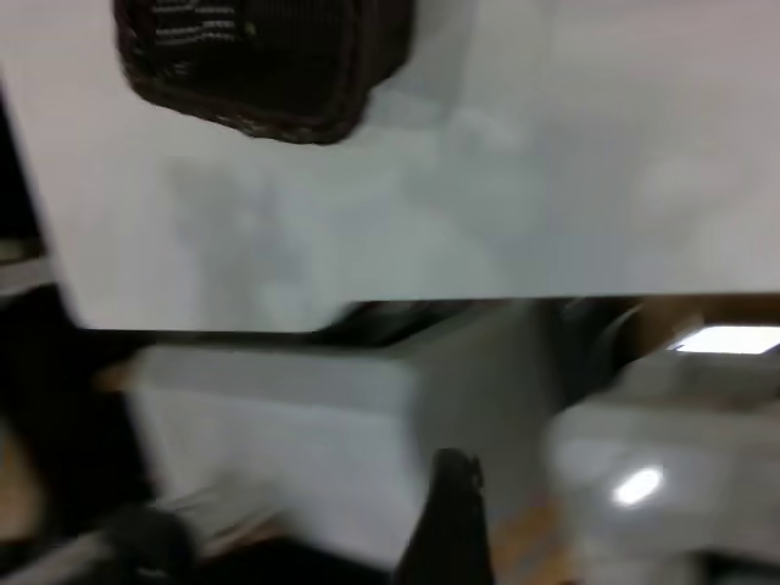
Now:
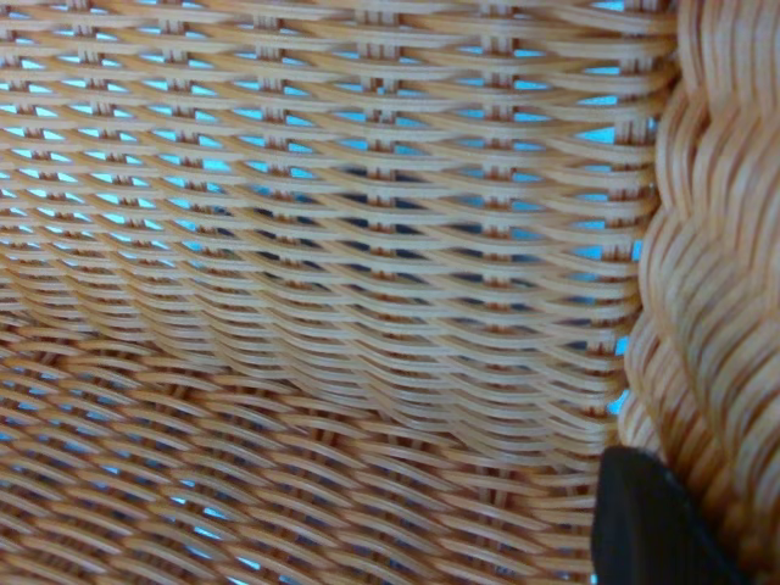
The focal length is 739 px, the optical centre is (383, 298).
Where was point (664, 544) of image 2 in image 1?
on the gripper
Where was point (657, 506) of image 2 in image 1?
on the gripper
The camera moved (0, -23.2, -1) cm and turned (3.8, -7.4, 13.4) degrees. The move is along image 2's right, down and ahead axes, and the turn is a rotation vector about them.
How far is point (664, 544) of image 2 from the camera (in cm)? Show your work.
In image 1: it moves with the camera, so can't triangulate
Estimated depth ≈ 9.3 cm
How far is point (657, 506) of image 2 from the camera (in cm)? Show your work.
In image 1: it moves with the camera, so can't triangulate
Estimated depth ≈ 10.1 cm
